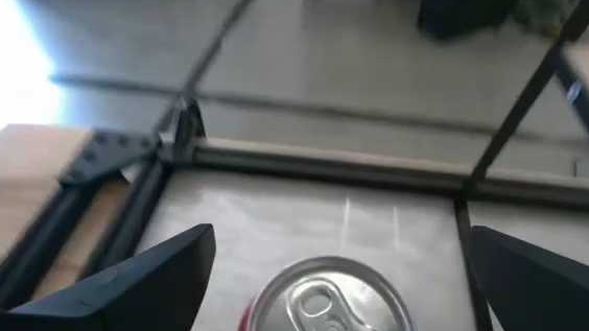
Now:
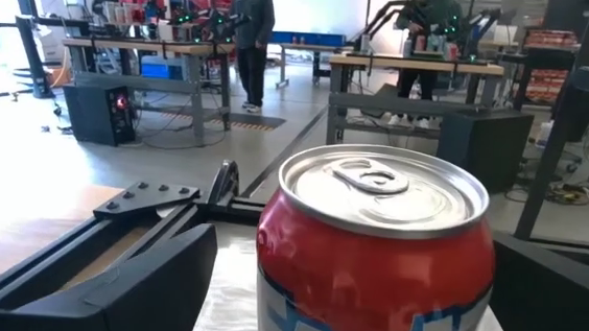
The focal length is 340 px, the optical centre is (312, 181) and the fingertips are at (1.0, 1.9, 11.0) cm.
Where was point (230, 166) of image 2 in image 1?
[187, 109]
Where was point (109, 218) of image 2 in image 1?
[77, 187]
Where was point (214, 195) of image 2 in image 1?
[177, 150]
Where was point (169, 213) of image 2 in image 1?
[135, 172]
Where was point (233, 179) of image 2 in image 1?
[195, 118]
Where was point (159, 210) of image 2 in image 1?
[123, 169]
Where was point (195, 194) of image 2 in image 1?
[158, 146]
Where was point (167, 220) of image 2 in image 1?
[136, 185]
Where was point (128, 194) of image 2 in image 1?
[89, 154]
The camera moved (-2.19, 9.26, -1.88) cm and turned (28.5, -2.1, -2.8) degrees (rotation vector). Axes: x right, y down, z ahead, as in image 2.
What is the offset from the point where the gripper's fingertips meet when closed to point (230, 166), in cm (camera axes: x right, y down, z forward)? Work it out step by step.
In image 1: (187, 109)
Lens distortion: small
Corrected for the turn = (187, 109) rotated by (-28.5, 2.1, 2.8) degrees = (199, 276)
Shift in y = 276 - 166 = 110 px
Pixels from centre = 276 - 181 = 95 px
Depth = (focal length * move down - pixels from centre * move ahead) / shift = (340 * 9.26 - 95 * (-1.88)) / 110 = (3148.4 - (-178.6)) / 110 = 3327 / 110 = 30.2 cm
Right of the camera = (x - centre x) * depth / focal length = (230 - 312) * 30.2 / 340 = -7.3 cm
Down from the camera = (y - centre y) * depth / focal length = (166 - 181) * 30.2 / 340 = -1.3 cm
From the fingertips = (right, down, depth) - fingertips = (-7.3, -1.3, 30.2) - (1.0, 1.9, 11.0) = (-8.3, -3.2, 19.2) cm
If I closed now, would that point be between the fingertips? no
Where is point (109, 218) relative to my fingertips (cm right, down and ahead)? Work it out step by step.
In image 1: (77, 187)
Lens distortion: small
Corrected for the turn = (77, 187) rotated by (-28.5, 2.1, 2.8) degrees = (60, 357)
Shift in y = 357 - 218 = 139 px
Pixels from centre = 357 - 181 = 176 px
Depth = (focal length * move down - pixels from centre * move ahead) / shift = (340 * 9.26 - 176 * (-1.88)) / 139 = (3148.4 - (-330.88)) / 139 = 3479.28 / 139 = 25.0 cm
Right of the camera ≈ -15.1 cm
Down from the camera ≈ 2.8 cm
From the fingertips = (right, down, depth) - fingertips = (-15.1, 2.8, 25.0) - (1.0, 1.9, 11.0) = (-16.1, 0.9, 14.0) cm
If I closed now, would that point be between the fingertips? no
